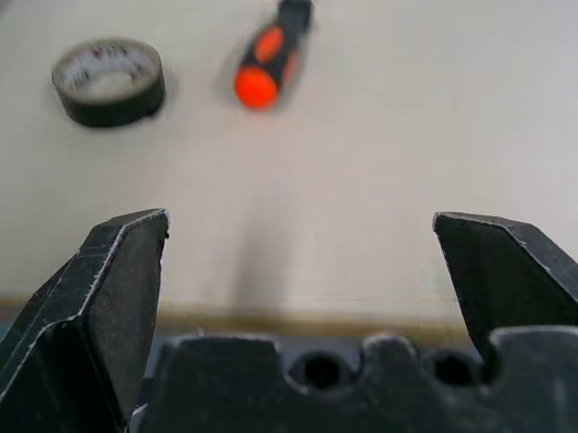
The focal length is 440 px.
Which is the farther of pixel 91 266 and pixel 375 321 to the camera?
pixel 375 321

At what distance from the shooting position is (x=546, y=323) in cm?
6.7

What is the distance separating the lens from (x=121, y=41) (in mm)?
235

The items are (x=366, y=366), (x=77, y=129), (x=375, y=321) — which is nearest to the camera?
(x=366, y=366)

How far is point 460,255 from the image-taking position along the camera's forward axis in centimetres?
9.4

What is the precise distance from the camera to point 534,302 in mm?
70

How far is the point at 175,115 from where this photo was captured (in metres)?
0.213

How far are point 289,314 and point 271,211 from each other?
4.6 cm

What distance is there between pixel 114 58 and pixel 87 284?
0.203m

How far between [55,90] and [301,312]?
16.9 cm

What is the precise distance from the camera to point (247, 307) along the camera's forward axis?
160 mm

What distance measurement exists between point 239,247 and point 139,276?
0.095 m

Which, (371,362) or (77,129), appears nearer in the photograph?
(371,362)

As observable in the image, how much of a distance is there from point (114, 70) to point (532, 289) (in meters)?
0.221

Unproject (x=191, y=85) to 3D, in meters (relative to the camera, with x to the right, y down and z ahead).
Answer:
(-0.052, -0.070, 0.225)

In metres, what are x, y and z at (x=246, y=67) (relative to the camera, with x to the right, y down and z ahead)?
(-0.022, -0.079, 0.226)

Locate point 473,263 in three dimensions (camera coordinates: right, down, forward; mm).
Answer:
(37, 10, 89)

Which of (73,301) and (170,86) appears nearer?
(73,301)

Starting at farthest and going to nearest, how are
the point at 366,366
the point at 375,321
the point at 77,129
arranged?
the point at 77,129
the point at 375,321
the point at 366,366

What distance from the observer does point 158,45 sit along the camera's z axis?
0.791 feet

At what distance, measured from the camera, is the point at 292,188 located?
192mm

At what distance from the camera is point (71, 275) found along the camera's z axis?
2.51 inches
